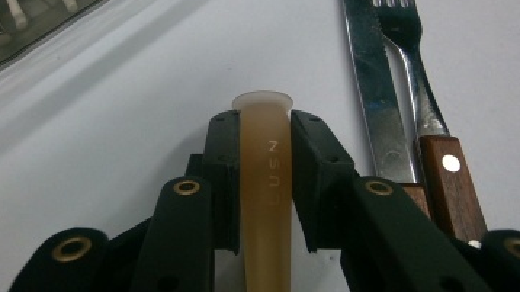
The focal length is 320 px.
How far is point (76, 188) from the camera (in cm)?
10.7
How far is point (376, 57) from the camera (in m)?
0.128
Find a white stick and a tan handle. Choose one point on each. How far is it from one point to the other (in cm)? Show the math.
White stick: at (18, 10), depth ≈ 11.2 cm
Tan handle: at (453, 207), depth ≈ 9.8 cm
Difference in the image plane ≈ 16.0 cm
Depth difference = 11.2 - 9.8 = 1.4 cm
Total distance = √(difference in the image plane² + depth difference²) = √(16.0² + 1.4²) = 16.1 cm
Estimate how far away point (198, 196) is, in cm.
6.6
